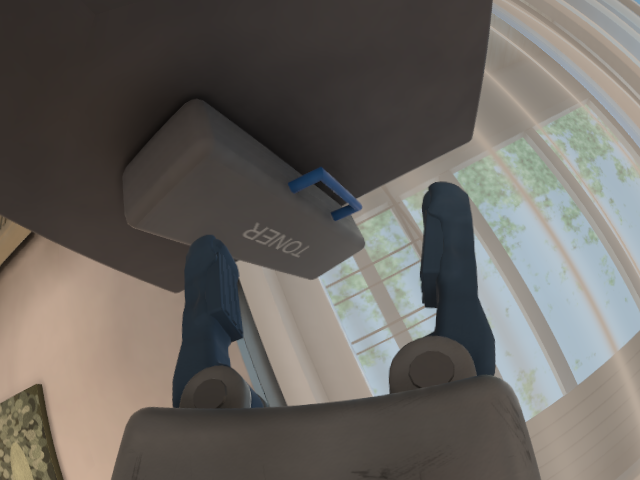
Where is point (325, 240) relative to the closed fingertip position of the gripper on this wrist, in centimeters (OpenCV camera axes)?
(0.3, 0.4, 13.7)

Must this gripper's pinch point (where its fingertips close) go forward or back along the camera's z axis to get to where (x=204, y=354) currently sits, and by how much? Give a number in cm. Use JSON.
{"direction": "back", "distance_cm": 4.1}

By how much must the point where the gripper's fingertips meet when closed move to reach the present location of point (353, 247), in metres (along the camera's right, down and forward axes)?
(0.029, 0.010, 0.172)

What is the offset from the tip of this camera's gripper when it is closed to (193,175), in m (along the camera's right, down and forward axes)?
(-0.060, -0.027, 0.022)

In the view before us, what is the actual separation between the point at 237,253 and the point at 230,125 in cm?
8.9

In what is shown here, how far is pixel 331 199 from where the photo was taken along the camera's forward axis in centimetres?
28.2

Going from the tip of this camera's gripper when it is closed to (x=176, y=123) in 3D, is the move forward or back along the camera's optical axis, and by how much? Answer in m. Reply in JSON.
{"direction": "forward", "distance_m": 0.026}

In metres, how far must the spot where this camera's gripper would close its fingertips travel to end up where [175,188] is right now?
0.077

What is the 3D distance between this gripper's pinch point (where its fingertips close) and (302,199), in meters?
0.089

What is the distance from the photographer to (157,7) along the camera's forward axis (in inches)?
4.20

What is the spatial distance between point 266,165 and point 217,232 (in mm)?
49

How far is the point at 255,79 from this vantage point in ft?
0.537

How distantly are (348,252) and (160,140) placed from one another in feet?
0.634

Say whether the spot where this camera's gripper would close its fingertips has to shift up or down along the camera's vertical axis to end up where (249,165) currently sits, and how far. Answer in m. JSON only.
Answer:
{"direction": "up", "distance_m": 0.034}

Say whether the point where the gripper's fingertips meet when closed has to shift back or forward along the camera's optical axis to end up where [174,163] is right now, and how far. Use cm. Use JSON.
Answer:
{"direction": "forward", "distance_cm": 1.8}

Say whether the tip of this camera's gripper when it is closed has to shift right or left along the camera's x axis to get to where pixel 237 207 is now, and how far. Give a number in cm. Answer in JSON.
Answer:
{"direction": "left", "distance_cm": 4.7}

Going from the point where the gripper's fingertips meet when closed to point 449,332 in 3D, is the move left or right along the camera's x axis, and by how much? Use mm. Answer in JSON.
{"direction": "right", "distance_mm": 28}

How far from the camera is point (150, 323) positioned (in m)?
0.503

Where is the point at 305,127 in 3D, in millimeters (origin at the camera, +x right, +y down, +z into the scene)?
(-10, -74, 211)

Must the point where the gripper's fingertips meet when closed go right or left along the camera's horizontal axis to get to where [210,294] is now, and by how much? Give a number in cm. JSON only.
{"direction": "left", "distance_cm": 3.6}
